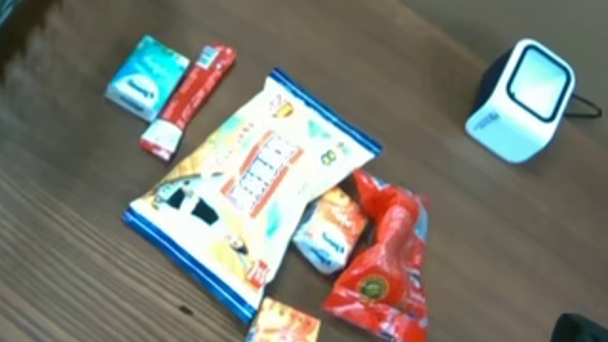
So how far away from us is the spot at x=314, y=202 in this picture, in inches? 23.0
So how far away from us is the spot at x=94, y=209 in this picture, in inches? 20.1
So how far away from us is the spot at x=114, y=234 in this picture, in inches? 20.1
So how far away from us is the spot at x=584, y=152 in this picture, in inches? 33.9
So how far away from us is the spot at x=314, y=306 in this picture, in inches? 22.5
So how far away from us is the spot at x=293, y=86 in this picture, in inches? 24.9
